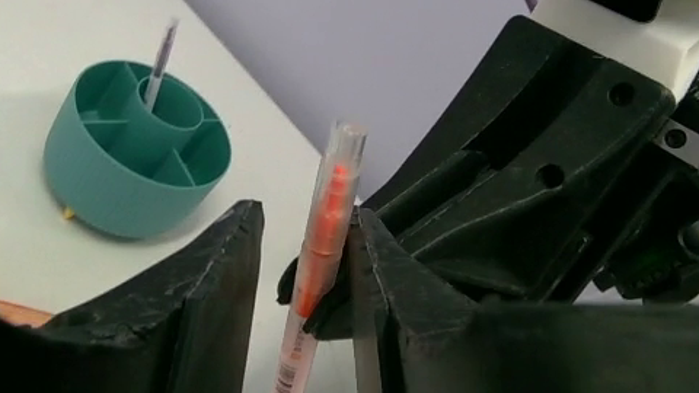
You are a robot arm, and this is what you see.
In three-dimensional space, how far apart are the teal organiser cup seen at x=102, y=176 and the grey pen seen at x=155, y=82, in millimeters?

About 92 millimeters, straight-line.

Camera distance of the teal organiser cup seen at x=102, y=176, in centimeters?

I'd say 44.2 centimeters.

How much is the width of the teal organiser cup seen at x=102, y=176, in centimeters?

Maybe 13.5 centimeters.

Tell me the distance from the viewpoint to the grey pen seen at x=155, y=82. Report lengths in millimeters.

Around 482 millimeters.

